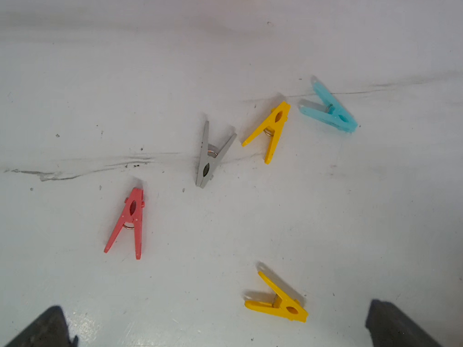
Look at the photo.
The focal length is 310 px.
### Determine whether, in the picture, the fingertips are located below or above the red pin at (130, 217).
The fingertips appear below the red pin at (130, 217) in the picture.

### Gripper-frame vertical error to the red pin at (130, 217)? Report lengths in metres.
For the arm to point straight at the red pin at (130, 217), its up/down shift in gripper coordinates is 0.082 metres down.

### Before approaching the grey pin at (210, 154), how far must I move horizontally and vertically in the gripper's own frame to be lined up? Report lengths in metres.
In the tool frame, pointing the fingers straight at the grey pin at (210, 154) calls for a shift of 0.003 metres right and 0.049 metres down.

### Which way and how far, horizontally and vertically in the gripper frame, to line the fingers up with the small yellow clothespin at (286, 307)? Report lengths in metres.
The alignment correction needed for the small yellow clothespin at (286, 307) in the gripper's frame is 0.070 metres right and 0.158 metres down.

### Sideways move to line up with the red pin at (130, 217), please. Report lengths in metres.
To be in line with the red pin at (130, 217), the fingertips should slide 0.064 metres left.

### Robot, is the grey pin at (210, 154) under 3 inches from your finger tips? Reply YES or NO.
NO

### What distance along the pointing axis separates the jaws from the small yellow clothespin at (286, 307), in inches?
Along the tool axis, the small yellow clothespin at (286, 307) sits beyond the tool tip by 4.7 inches.

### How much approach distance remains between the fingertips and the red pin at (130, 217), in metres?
Measured along the approach axis, the fingertips are short of the red pin at (130, 217) by 0.141 metres.

